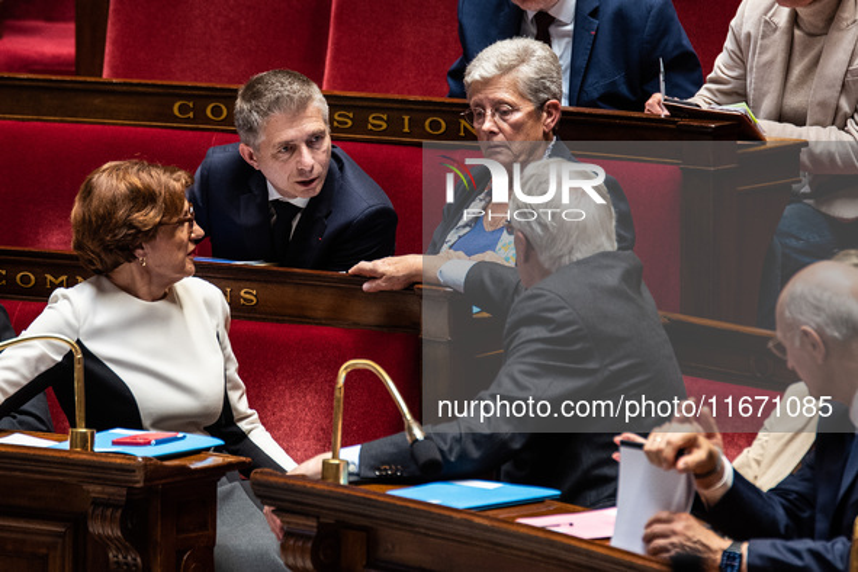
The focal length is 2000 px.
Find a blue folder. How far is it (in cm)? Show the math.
Position in the image: (150, 449)
Edge pixels: (52, 446), (221, 444)
Span in pixels = sqrt((221 - 52)**2 + (446 - 444)**2) = 169 px
Real span ~ 29.6 cm
Distance = focal length * real span / span in pixels = 2000 * 29.6 / 169 = 350.3 cm
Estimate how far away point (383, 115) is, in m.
4.84
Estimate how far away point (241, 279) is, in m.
4.13
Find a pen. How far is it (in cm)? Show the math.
Position in the image: (662, 83)
Edge pixels: (661, 58), (662, 116)
Span in pixels = sqrt((662 - 661)**2 + (116 - 58)**2) = 58 px
Real span ~ 12.7 cm
Distance = focal length * real span / span in pixels = 2000 * 12.7 / 58 = 437.9 cm
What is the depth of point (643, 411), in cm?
311.8
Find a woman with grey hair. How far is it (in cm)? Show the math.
Position in the image: (503, 140)
Edge pixels: (433, 279), (555, 55)
Span in pixels = sqrt((555 - 433)**2 + (279 - 55)**2) = 255 px
Real span ~ 52.8 cm
Distance = focal length * real span / span in pixels = 2000 * 52.8 / 255 = 414.1 cm
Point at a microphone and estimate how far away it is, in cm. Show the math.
Position in the image: (411, 429)
Edge pixels: (334, 399), (440, 469)
Span in pixels = sqrt((440 - 334)**2 + (469 - 399)**2) = 127 px
Real span ~ 20.3 cm
Distance = focal length * real span / span in pixels = 2000 * 20.3 / 127 = 319.7 cm
